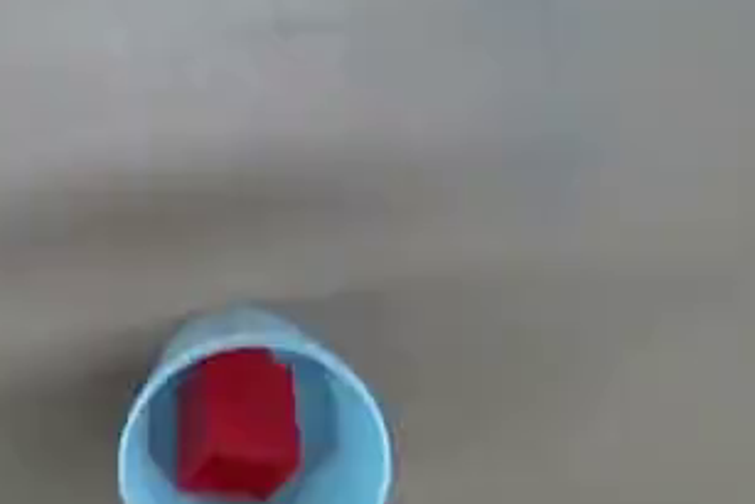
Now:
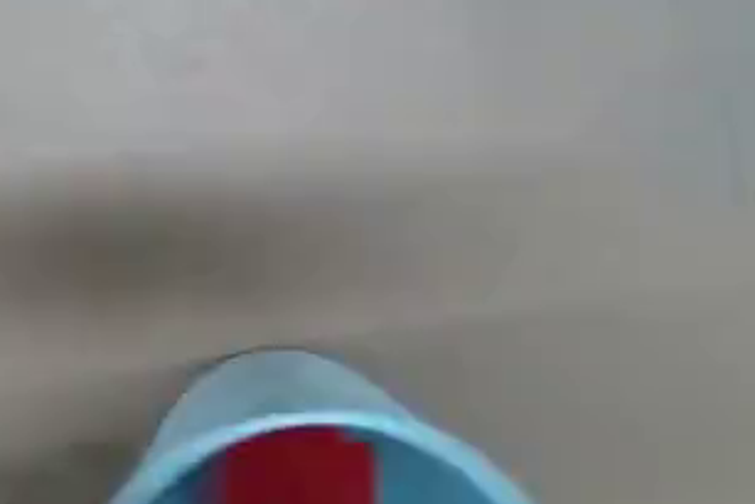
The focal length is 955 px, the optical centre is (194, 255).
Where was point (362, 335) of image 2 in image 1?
[293, 298]
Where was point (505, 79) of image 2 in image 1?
[381, 130]
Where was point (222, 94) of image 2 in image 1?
[197, 145]
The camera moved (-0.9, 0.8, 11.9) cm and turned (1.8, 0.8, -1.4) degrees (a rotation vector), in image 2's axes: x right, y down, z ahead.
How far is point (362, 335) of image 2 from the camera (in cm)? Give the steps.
Match in image 1: (293, 298)
Lens distortion: small
Corrected for the turn = (293, 298) rotated by (-1.8, -0.8, 1.4) degrees = (278, 330)
Shift in x = 278 - 362 = -84 px
Pixels from centre = 278 - 194 = 84 px
Depth = (focal length * move right - pixels from centre * move ahead) / shift = (955 * (-0.9) - 84 * 11.9) / (-84) = (-859.5 - 999.6) / (-84) = -1859.1 / (-84) = 22.1 cm
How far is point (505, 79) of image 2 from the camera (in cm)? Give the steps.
Match in image 1: (381, 130)
Lens distortion: small
Corrected for the turn = (381, 130) rotated by (-1.8, -0.8, 1.4) degrees = (369, 165)
Shift in x = 369 - 505 = -136 px
Pixels from centre = 369 - 194 = 175 px
Depth = (focal length * move right - pixels from centre * move ahead) / shift = (955 * (-0.9) - 175 * 11.9) / (-136) = (-859.5 - 2082.5) / (-136) = -2942 / (-136) = 21.6 cm
